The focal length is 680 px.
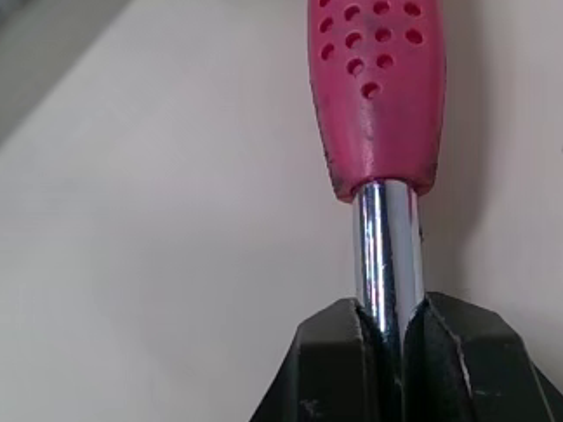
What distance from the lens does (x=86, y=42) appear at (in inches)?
5.20

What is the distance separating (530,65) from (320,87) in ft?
0.121

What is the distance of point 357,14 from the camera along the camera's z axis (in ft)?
0.342

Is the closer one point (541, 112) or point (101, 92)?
point (541, 112)

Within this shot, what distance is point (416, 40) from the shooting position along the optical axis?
103 millimetres

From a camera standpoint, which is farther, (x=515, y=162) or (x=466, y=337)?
(x=515, y=162)

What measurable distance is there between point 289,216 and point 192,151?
2.2 centimetres

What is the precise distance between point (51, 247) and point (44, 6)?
4.9 centimetres

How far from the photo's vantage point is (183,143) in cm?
12.1

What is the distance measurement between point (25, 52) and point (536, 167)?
0.311ft

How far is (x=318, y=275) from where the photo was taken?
105 millimetres

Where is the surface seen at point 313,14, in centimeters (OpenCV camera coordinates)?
(0.5, -3.1, 10.9)

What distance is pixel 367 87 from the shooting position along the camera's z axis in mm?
99

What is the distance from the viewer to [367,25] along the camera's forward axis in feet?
0.332

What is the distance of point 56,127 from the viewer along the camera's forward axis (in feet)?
0.418

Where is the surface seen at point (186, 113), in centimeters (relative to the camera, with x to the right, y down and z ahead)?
(-1.7, -1.7, 12.3)

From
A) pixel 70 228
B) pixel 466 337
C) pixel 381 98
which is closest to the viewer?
pixel 466 337

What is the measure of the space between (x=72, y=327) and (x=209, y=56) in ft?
0.175

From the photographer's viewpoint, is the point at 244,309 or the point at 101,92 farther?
the point at 101,92

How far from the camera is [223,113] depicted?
0.396 ft

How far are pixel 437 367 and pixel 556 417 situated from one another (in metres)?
0.017

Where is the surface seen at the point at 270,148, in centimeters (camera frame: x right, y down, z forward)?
(-0.2, -1.0, 11.6)

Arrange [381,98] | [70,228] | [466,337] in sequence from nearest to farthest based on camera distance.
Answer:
[466,337], [381,98], [70,228]
